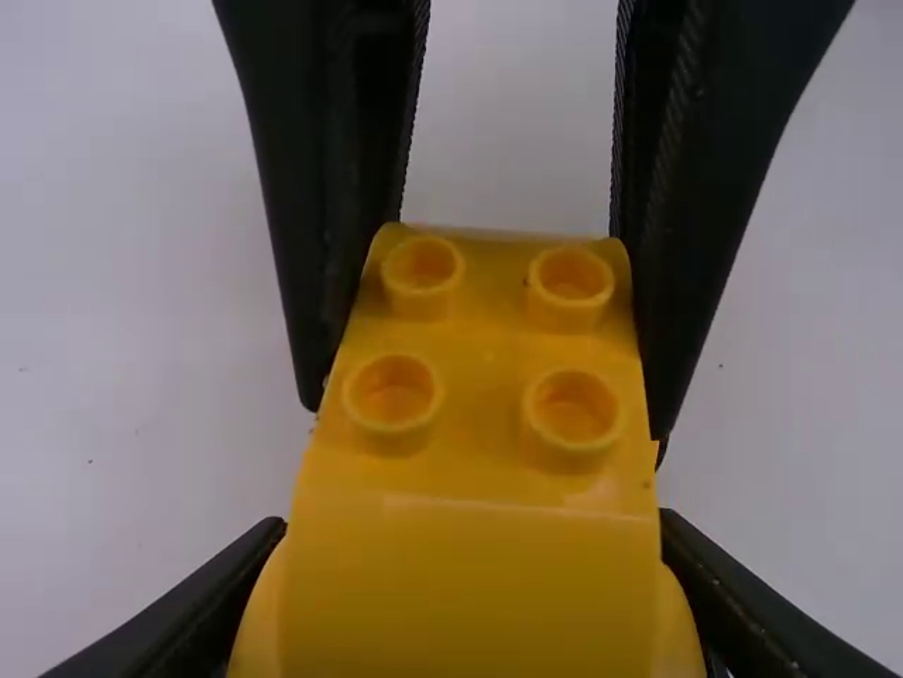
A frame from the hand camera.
In the tool frame, the yellow block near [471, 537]'s up/down displacement from the approach line is 1.3 inches up.
